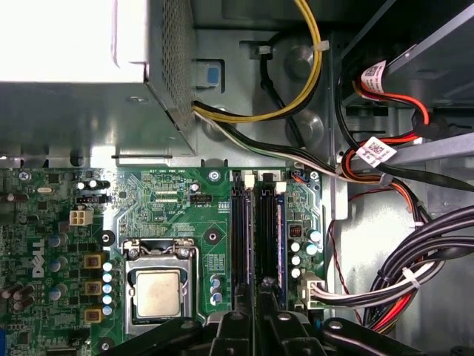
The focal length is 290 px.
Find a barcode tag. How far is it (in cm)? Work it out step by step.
Pixel: (374, 152)
Opposite edges: (366, 142), (385, 161)
Apparent span = √((385 − 366)² + (161 − 142)²) = 27 px
Actual span ≈ 1.3 cm
Distance = focal length × actual span / apparent span = 290 × 1.3 / 27 = 14.0 cm
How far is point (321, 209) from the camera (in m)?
0.215
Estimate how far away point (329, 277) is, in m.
0.223
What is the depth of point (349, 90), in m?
0.205
